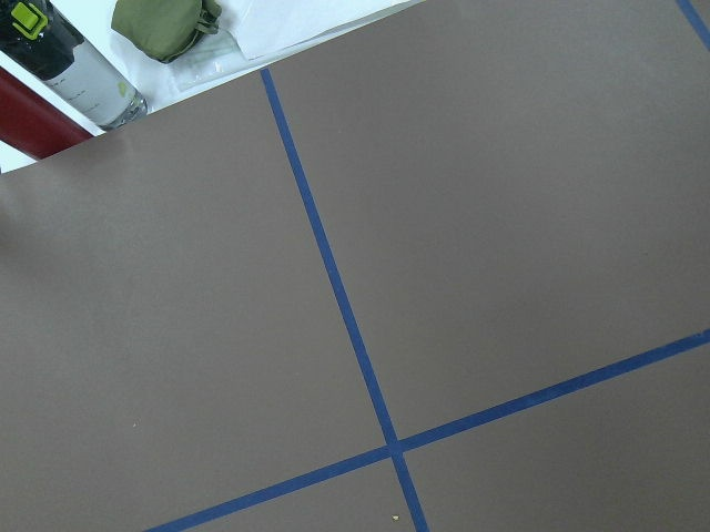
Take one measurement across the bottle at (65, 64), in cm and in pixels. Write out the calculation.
True size: about 6.4 cm
Endpoints: (45, 84), (88, 42)
Size in the image = sqrt((88 - 45)^2 + (84 - 42)^2) = 60 px
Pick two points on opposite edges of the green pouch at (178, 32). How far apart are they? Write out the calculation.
True size: about 13.1 cm
Endpoints: (115, 32), (216, 32)
Size in the image = 216 - 115 = 101 px
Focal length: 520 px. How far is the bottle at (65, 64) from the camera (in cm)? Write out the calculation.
Depth = focal length * true size / size in the image = 520 * 6.4 / 60 = 55.5 cm
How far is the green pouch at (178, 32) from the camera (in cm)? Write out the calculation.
Depth = focal length * true size / size in the image = 520 * 13.1 / 101 = 67.4 cm
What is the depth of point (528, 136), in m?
0.477
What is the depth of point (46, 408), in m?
0.485
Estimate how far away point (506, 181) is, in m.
0.470
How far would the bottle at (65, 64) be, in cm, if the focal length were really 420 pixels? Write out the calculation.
Depth = focal length * true size / size in the image = 420 * 6.4 / 60 = 44.8 cm
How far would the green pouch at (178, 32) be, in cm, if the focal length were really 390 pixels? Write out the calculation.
Depth = focal length * true size / size in the image = 390 * 13.1 / 101 = 50.6 cm
